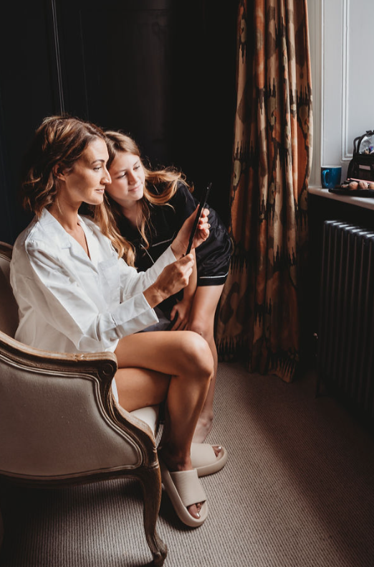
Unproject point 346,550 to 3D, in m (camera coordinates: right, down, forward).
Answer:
(0.46, 0.77, 1.44)

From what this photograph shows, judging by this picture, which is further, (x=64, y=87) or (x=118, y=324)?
(x=64, y=87)

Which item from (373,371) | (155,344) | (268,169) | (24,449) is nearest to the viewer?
(24,449)

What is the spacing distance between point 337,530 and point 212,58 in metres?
2.08

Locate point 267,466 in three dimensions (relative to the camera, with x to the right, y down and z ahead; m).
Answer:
(0.29, 0.66, 1.81)

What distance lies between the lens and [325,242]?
210 cm

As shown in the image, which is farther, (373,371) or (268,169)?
(268,169)

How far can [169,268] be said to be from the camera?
1.40 metres

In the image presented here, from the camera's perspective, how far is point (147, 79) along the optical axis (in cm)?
242

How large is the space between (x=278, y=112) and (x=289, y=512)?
5.25ft

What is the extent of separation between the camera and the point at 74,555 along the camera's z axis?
4.81 feet

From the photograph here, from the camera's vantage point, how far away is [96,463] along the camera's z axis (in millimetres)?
1294

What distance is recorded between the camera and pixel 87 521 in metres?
1.59

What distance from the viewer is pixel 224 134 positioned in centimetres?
253

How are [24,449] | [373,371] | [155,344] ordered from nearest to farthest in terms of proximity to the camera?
[24,449]
[155,344]
[373,371]

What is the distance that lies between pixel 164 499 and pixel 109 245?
0.88 meters

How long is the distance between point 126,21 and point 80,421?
192 cm

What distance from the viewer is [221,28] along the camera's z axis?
2.38 metres

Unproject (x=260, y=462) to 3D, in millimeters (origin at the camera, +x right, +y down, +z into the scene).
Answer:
(270, 658, 1830)

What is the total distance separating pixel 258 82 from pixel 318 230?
739 mm

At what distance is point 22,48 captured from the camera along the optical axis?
2.32 metres

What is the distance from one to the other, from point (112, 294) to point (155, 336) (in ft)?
0.76

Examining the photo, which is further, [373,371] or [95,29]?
[95,29]
